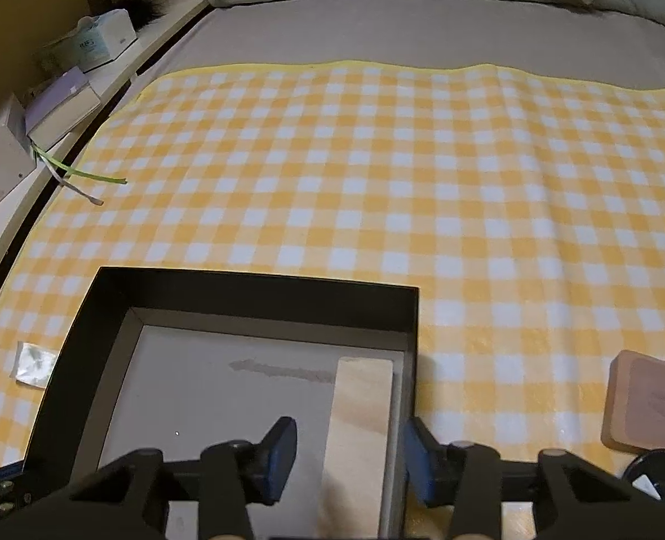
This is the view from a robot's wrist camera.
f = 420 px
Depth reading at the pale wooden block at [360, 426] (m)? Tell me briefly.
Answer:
Approximately 0.213 m.
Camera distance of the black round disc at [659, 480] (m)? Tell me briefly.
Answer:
0.154 m from the camera.
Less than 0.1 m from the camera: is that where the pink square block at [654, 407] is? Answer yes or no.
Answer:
No.
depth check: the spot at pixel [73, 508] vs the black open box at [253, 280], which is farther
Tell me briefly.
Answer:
The black open box at [253, 280], by depth.
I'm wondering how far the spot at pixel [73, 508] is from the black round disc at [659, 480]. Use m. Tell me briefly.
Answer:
Estimated: 0.255 m.
